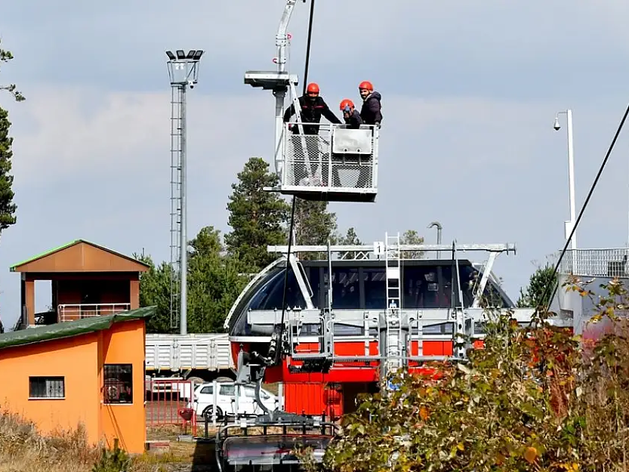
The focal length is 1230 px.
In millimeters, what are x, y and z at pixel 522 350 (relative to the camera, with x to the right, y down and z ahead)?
(1929, 1067, 11402)

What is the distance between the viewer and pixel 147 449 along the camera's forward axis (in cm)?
2645

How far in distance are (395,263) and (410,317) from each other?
7.75 m

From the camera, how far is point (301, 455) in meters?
13.3

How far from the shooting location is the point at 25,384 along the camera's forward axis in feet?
81.2

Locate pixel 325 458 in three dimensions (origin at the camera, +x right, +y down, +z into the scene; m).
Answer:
(0.11, 2.24, 12.39)

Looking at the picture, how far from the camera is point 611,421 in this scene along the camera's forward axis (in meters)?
10.5

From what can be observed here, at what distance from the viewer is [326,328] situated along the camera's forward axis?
63.8 ft

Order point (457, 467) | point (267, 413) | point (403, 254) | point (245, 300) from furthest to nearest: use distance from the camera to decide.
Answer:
1. point (403, 254)
2. point (245, 300)
3. point (267, 413)
4. point (457, 467)

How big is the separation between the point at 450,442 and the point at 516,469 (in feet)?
2.64

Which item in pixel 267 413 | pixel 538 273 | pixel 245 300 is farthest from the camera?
pixel 538 273

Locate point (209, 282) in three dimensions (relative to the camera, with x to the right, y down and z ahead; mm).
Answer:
(-5959, 2660, 70306)

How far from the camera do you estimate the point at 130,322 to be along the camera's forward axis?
26.7 metres

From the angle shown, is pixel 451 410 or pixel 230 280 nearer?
pixel 451 410

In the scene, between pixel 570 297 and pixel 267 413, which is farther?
pixel 570 297

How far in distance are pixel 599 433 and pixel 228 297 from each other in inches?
2364

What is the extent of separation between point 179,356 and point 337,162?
110ft

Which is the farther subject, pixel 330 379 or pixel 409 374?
pixel 330 379

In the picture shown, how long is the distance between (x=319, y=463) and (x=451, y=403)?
4219 mm

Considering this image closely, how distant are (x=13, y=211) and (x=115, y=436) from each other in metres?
47.3

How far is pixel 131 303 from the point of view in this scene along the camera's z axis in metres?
49.5

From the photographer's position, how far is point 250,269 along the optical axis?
255ft

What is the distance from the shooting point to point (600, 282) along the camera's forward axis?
92.3 ft
